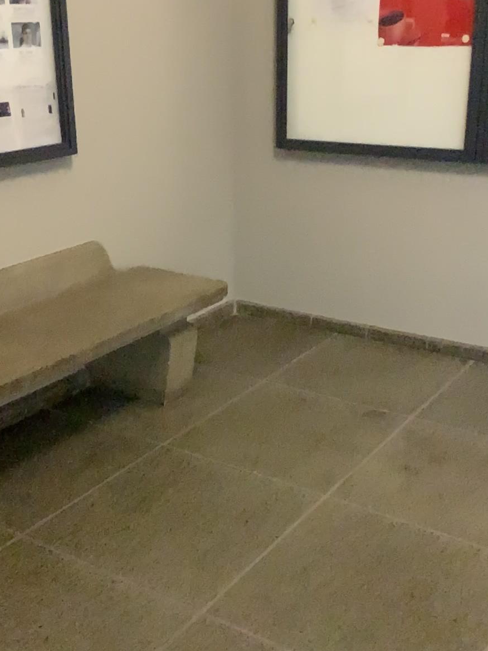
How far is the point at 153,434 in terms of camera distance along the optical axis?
3.30 m

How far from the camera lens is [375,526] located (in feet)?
8.90

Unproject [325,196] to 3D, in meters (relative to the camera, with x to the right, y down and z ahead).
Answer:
(0.38, -0.61, 4.17)

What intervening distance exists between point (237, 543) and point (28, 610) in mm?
634

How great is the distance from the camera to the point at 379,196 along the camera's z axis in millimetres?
4011

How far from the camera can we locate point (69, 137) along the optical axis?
3378 mm

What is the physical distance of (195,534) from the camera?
2687 millimetres

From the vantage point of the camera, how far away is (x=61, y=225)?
3504 mm

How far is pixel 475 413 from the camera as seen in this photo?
3440 millimetres

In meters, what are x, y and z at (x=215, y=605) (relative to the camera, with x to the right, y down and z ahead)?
(-0.07, 0.74, 2.36)

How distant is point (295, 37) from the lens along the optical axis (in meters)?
4.01

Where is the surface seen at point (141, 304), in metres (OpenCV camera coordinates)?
(-0.39, -0.08, 3.37)

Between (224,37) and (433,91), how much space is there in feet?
3.42

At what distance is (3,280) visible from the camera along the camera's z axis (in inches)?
129

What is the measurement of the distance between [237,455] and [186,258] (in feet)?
4.60

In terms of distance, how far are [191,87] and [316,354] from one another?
136cm

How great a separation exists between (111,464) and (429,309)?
170 centimetres
